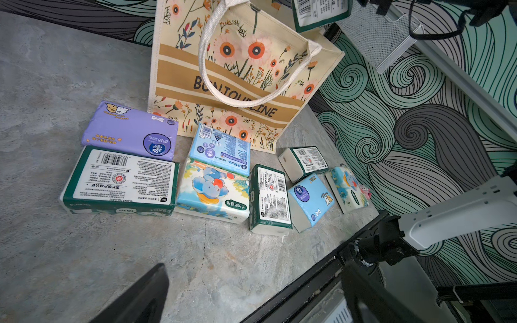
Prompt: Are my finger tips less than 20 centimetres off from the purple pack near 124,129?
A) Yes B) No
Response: B) No

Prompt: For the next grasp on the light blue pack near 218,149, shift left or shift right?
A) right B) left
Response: B) left

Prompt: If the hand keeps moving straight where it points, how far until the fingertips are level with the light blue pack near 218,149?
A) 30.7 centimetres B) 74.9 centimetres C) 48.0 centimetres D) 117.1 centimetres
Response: A) 30.7 centimetres

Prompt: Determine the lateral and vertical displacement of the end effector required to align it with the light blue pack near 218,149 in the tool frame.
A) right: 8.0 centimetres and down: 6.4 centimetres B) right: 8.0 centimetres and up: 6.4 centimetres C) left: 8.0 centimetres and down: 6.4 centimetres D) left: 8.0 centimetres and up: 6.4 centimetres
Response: C) left: 8.0 centimetres and down: 6.4 centimetres

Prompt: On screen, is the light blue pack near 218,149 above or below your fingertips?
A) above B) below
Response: A) above

